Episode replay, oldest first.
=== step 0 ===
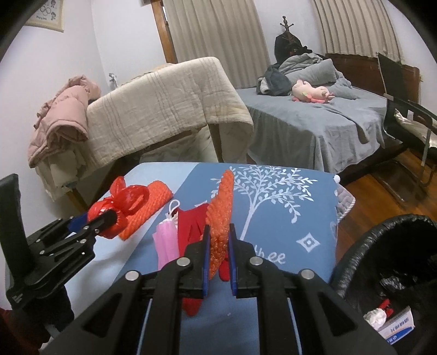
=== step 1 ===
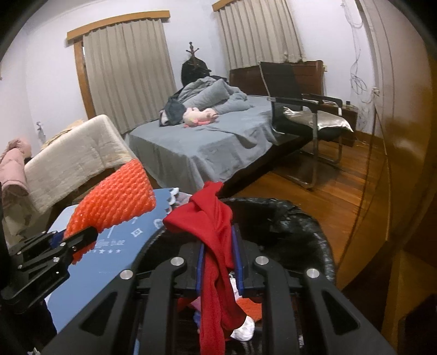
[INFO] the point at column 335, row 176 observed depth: 1172mm
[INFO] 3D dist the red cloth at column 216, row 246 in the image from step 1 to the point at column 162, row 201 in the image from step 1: 391mm
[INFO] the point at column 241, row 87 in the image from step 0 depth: 2334mm
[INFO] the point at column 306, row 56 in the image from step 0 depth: 1041mm
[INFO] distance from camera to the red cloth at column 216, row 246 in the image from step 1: 92mm
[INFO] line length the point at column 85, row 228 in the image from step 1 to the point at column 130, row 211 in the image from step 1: 61mm
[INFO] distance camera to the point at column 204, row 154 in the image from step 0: 1645mm
